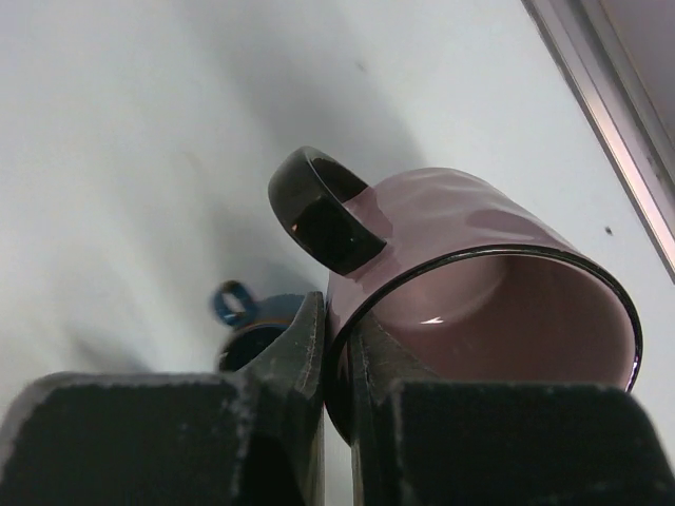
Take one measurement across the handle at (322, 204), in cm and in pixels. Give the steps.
Physical size ≈ 3.7 cm
Edges: (282, 164), (375, 257)
Size in pixels = √((375 - 282)² + (257 - 164)²) = 132 px
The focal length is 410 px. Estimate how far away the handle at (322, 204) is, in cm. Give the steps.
Depth = focal length · physical size / size in pixels = 410 · 3.7 / 132 = 11.5 cm
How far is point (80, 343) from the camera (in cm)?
35.5
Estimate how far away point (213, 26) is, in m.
0.288
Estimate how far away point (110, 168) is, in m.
0.319
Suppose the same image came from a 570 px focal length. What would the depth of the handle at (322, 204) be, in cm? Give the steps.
Depth = focal length · physical size / size in pixels = 570 · 3.7 / 132 = 16.0 cm
